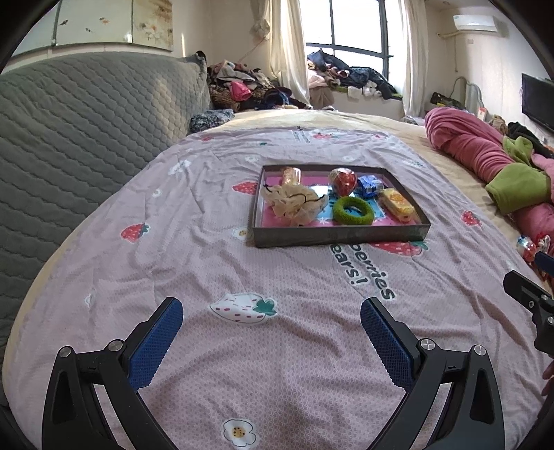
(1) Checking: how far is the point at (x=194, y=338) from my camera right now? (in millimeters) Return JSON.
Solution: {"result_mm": 201}
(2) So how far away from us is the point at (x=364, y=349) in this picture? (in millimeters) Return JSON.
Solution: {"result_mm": 182}
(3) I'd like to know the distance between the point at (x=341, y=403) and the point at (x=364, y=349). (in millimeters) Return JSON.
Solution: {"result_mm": 63}
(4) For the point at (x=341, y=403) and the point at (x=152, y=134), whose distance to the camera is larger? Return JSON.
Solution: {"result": "point at (x=152, y=134)"}
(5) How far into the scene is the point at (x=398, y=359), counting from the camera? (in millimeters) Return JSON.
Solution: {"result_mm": 64}
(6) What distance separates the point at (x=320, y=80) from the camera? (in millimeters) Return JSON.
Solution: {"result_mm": 2074}
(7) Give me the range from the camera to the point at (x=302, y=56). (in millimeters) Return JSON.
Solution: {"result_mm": 1829}
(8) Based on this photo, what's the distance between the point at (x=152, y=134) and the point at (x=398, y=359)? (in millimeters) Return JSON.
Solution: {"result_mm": 1023}
